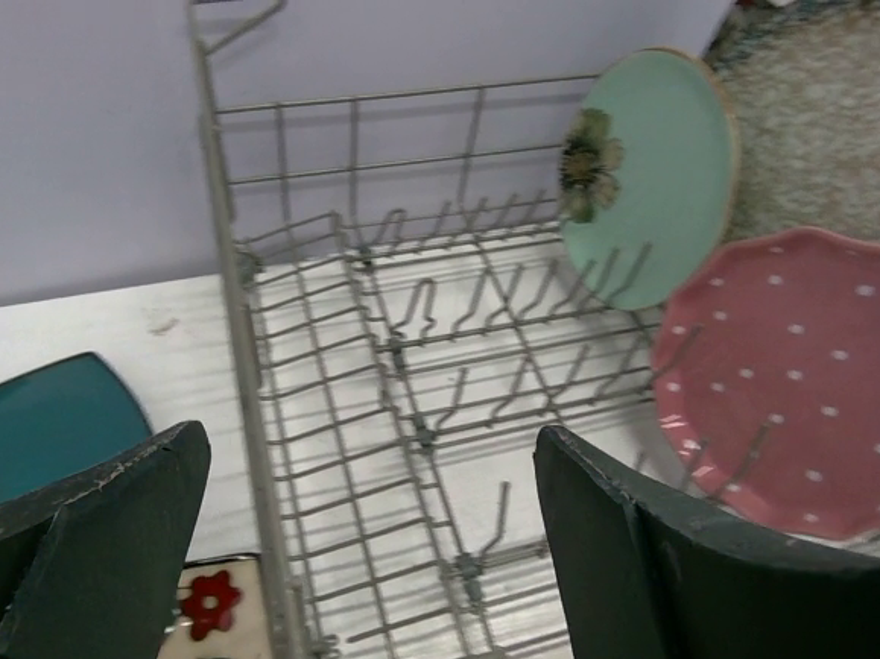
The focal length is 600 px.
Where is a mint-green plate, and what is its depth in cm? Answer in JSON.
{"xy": [672, 166], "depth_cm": 44.4}
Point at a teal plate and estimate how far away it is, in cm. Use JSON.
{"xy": [61, 418], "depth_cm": 45.9}
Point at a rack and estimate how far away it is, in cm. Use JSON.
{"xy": [409, 340], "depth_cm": 52.2}
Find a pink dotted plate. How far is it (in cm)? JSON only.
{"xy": [771, 353], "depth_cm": 39.3}
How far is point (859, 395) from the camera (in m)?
0.350
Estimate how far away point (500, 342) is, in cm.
53.2
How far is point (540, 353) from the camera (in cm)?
53.0
